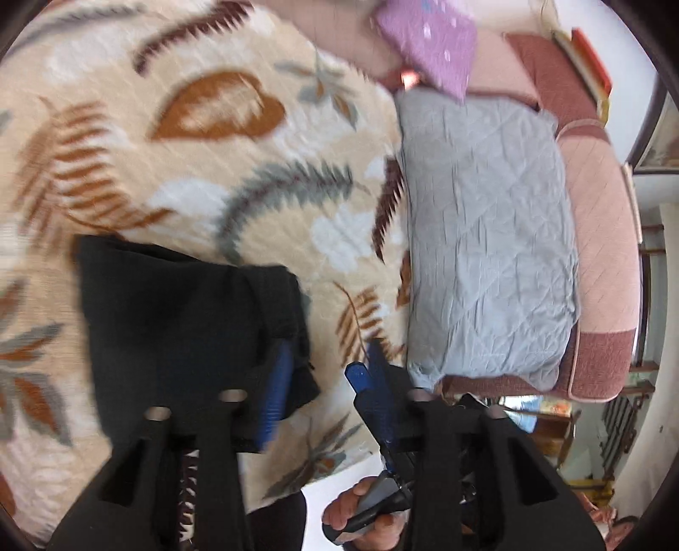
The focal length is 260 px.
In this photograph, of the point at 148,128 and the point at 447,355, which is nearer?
the point at 148,128

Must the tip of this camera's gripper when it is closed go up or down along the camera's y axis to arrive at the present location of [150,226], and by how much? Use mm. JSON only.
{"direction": "up", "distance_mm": 77}

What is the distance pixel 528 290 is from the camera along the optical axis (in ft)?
1.148

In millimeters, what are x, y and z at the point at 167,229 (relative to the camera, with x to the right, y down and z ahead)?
(-133, -40, 187)

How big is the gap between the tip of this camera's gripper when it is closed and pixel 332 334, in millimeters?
181

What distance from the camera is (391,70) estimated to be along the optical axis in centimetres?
38.6

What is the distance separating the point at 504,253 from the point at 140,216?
0.491m

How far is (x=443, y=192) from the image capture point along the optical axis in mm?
393

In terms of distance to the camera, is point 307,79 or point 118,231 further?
point 307,79

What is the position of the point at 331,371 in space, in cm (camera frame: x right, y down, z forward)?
(0.6, 11.3, 29.9)

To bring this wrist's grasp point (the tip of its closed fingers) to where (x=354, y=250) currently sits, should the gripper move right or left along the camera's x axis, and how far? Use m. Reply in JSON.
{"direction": "right", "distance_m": 0.037}

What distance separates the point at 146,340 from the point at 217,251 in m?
0.113

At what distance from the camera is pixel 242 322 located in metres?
0.162

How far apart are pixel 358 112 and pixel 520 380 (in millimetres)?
654

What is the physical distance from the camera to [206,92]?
199 mm

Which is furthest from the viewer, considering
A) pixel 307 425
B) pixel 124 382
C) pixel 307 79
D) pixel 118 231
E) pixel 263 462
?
pixel 307 79

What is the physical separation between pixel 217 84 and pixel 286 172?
0.440 feet

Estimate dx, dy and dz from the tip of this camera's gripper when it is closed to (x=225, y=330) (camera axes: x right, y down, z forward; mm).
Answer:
(-63, -2, 22)

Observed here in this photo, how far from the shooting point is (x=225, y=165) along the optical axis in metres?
0.223

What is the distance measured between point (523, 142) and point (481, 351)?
409 mm

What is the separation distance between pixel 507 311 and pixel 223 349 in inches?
16.54

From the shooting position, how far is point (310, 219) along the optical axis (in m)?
0.294

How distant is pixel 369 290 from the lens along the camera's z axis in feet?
1.190

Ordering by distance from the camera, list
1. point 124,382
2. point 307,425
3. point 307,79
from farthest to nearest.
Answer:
point 307,79
point 307,425
point 124,382

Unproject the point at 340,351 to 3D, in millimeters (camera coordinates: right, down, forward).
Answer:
(18, 92, 316)

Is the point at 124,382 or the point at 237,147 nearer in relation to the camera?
the point at 124,382

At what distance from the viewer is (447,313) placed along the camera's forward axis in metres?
0.383
